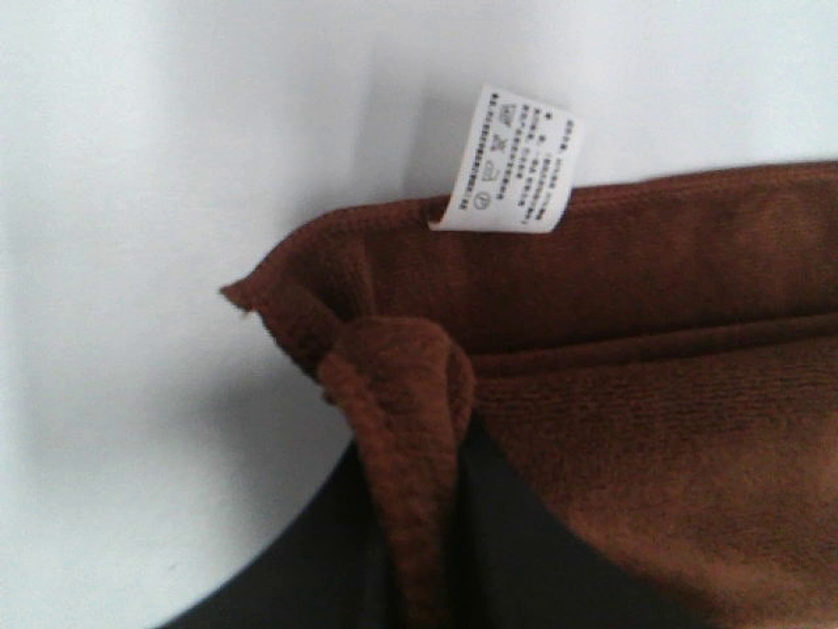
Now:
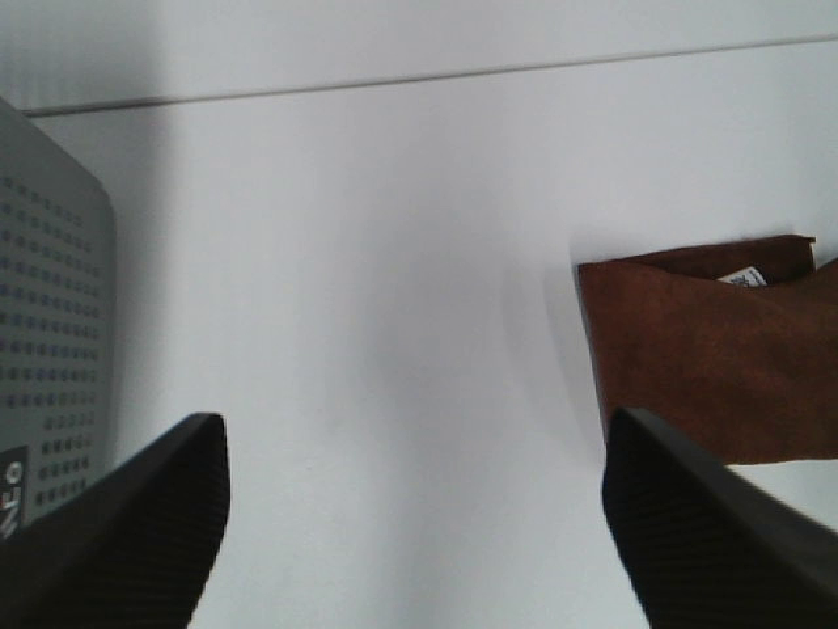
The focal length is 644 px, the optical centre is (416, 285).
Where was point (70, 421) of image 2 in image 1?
out of view
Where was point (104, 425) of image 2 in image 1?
out of view
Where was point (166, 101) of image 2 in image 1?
out of view
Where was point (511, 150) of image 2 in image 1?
out of view
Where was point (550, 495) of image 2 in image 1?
out of view
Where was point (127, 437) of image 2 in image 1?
out of view
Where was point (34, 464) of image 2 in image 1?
out of view
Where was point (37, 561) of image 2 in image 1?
on the gripper
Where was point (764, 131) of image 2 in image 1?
out of view
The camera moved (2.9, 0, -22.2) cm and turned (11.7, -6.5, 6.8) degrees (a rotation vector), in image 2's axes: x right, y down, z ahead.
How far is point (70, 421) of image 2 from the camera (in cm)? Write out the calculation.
Match in image 1: out of view, so can't triangulate
Depth ≈ 30.1 cm
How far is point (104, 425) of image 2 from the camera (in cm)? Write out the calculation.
Match in image 1: out of view, so can't triangulate
Depth ≈ 34.1 cm
